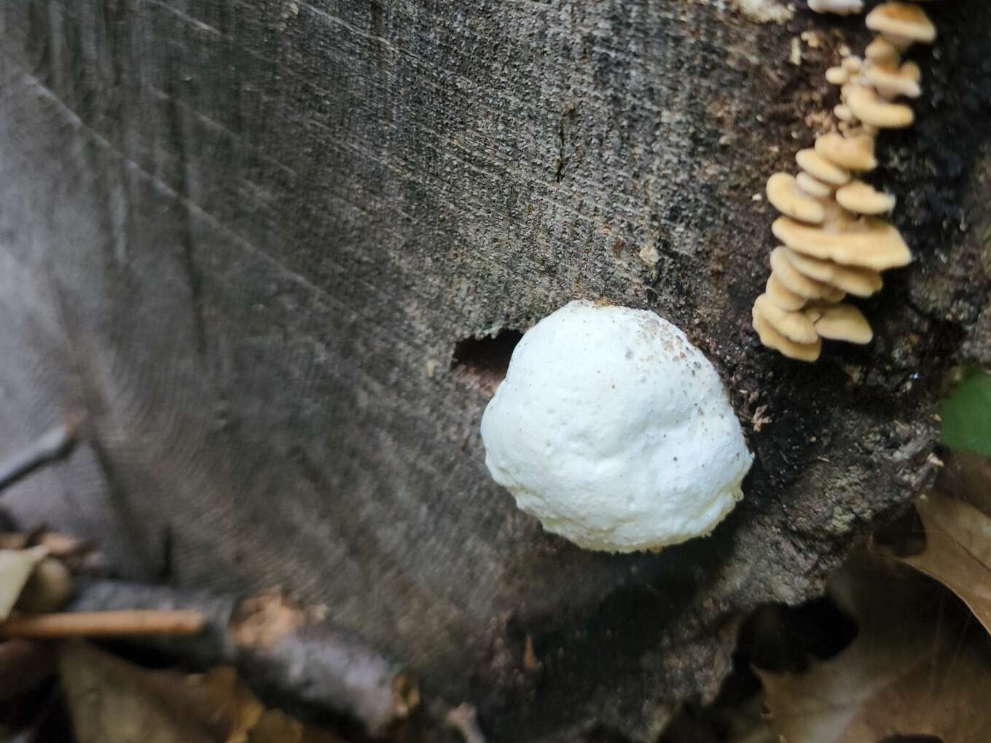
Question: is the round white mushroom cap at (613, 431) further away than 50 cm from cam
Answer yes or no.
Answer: No.

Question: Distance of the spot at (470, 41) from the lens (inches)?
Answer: About 10.3 in.

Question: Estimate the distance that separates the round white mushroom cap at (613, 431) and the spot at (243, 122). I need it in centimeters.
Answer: About 13.0 cm.

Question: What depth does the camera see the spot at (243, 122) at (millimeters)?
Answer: About 322 mm.

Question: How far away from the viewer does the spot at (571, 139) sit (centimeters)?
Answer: About 25.8 cm.

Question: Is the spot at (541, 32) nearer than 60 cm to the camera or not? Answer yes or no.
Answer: Yes.

